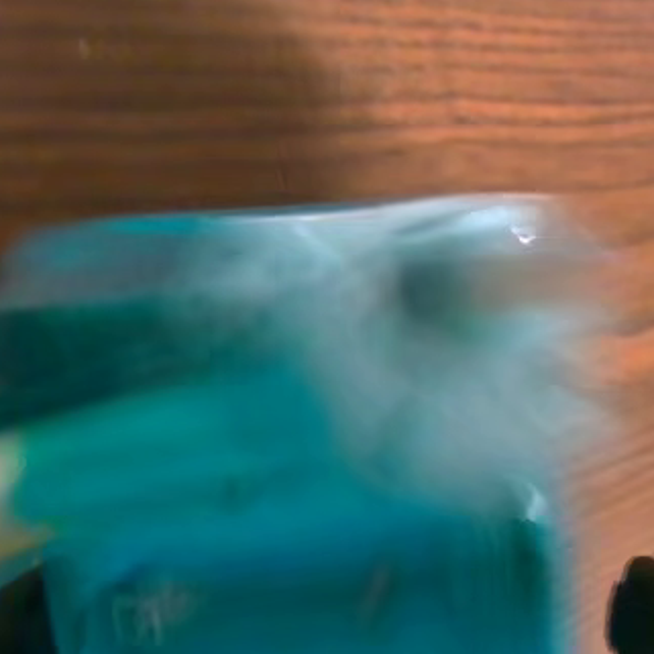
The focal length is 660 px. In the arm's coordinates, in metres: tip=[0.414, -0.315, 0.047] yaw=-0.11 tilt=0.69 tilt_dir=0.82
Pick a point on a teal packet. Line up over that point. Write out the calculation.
Teal packet: pixel (298, 483)
Spot straight below the gripper: (227, 531)
Error right in the picture ≈ 0.016 m
Error up in the picture ≈ 0.010 m
Picture right, in the arm's axes = (cos(yaw), sin(yaw)) = (cos(-0.11), sin(-0.11)) = (0.994, -0.110)
Picture up, in the arm's axes = (-sin(yaw), cos(yaw)) = (0.110, 0.994)
Move = error right × picture right + error up × picture up = 0.016 × (0.994, -0.110) + 0.010 × (0.110, 0.994) = (0.017, 0.008) m
Target = tip + move = (0.414, -0.315) + (0.017, 0.008) = (0.431, -0.307) m
Length of the move = √(0.017² + 0.008²) = 0.019 m
Lined up to begin with (within 0.02 m)? 0.019 < 0.02, so yes
